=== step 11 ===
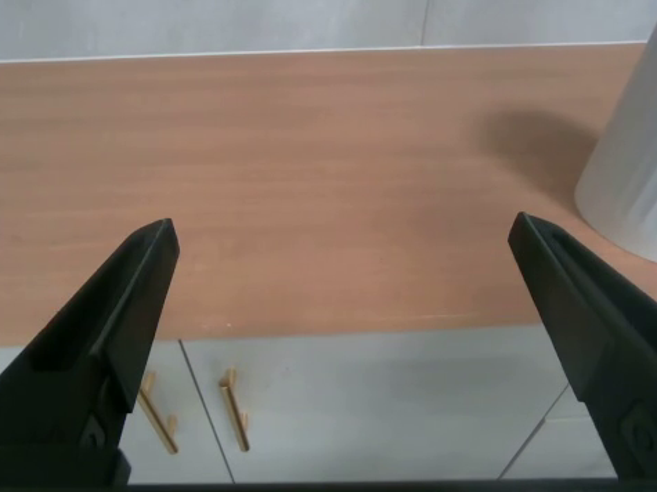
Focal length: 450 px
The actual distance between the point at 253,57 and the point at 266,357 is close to 58.6 cm.
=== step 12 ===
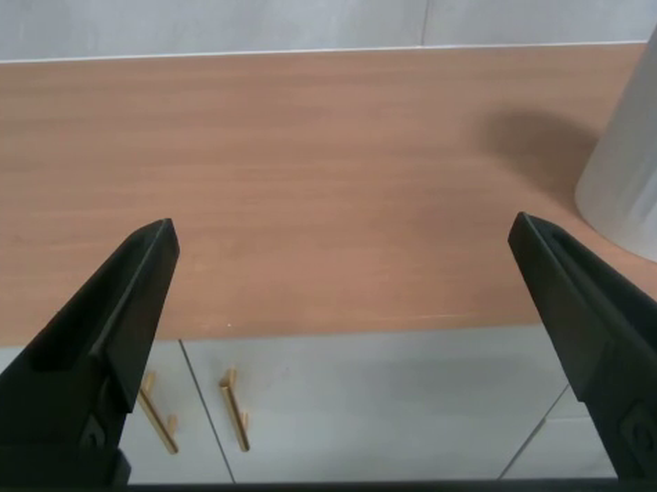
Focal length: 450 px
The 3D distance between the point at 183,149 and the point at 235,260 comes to 21.5 cm.
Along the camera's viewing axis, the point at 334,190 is 50.3 cm out.
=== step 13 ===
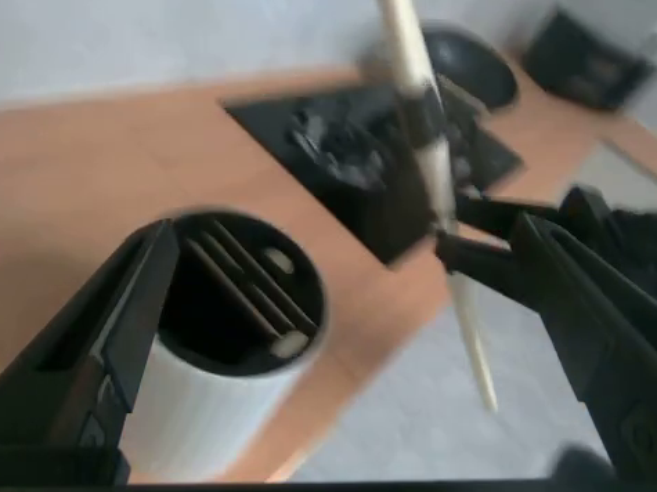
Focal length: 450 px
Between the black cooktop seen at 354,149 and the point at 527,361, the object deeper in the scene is the point at 527,361.
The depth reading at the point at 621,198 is 161.9 cm.
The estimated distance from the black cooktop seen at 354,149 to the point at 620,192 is 126.5 cm.
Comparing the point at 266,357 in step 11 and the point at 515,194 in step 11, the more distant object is the point at 515,194 in step 11.
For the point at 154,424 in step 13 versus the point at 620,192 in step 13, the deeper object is the point at 620,192 in step 13.
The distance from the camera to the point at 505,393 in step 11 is 51.2 cm.
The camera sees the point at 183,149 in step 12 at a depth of 55.8 cm.
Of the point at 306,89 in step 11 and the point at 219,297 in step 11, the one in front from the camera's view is the point at 219,297 in step 11.
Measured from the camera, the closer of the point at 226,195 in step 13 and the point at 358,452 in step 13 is the point at 226,195 in step 13.
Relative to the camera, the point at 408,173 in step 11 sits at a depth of 52.8 cm.
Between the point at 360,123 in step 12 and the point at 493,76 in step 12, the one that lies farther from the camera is the point at 493,76 in step 12.
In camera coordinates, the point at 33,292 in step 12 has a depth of 38.7 cm.
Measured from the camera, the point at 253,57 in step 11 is 78.7 cm away.
